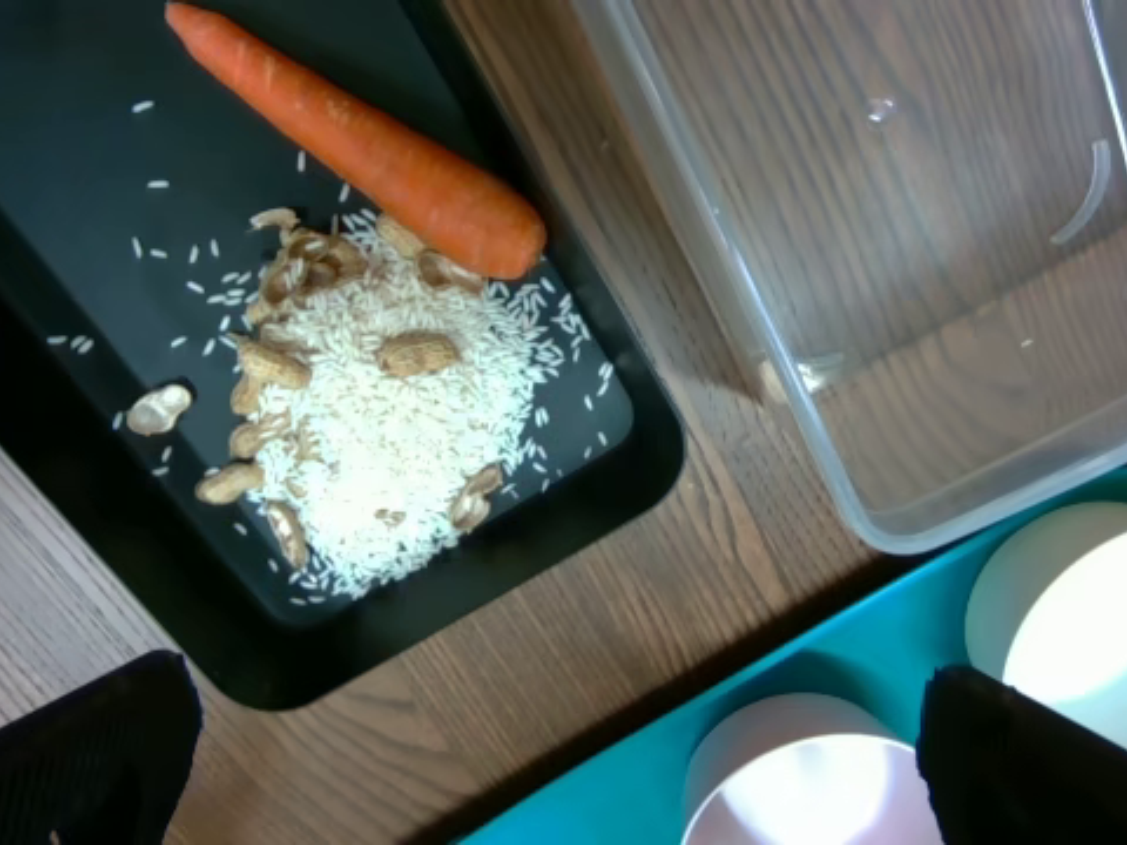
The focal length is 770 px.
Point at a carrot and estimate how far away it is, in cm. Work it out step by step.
Location: (430, 188)
Endpoints: (330, 168), (369, 106)
Size in pixels = sqrt((369 - 330)^2 + (168 - 106)^2) = 73 px
Actual size ≈ 2.2 cm
Depth = focal length * actual size / size in pixels = 770 * 2.2 / 73 = 23.2 cm
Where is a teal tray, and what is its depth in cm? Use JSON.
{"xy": [869, 658], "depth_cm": 33.4}
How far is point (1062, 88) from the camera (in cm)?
27.2
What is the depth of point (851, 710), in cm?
32.7
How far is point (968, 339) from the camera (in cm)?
29.7
